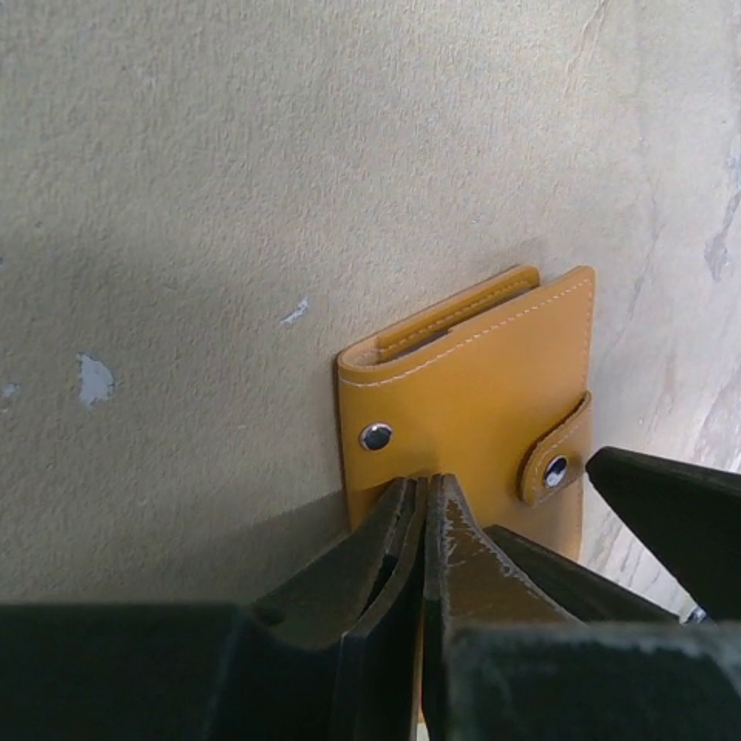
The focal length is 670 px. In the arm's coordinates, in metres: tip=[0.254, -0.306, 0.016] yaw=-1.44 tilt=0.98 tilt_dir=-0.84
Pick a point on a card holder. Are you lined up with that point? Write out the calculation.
Card holder: at (462, 385)
Spot straight below the gripper: (390, 473)
Gap right in the picture ≈ 0.010 m
Gap up in the picture ≈ 0.022 m
Picture right, in the arm's axes = (cos(yaw), sin(yaw)) = (cos(-1.44), sin(-1.44)) = (0.130, -0.991)
Picture up, in the arm's axes = (-sin(yaw), cos(yaw)) = (0.991, 0.130)
Move = gap right × picture right + gap up × picture up = 0.010 × (0.130, -0.991) + 0.022 × (0.991, 0.130) = (0.023, -0.007) m
Goal = tip + move = (0.254, -0.306) + (0.023, -0.007) = (0.277, -0.313) m
Length of the move = √(0.023² + (-0.007)²) = 0.024 m
Lined up (within 0.02 m)? 0.024 ≥ 0.02, so no
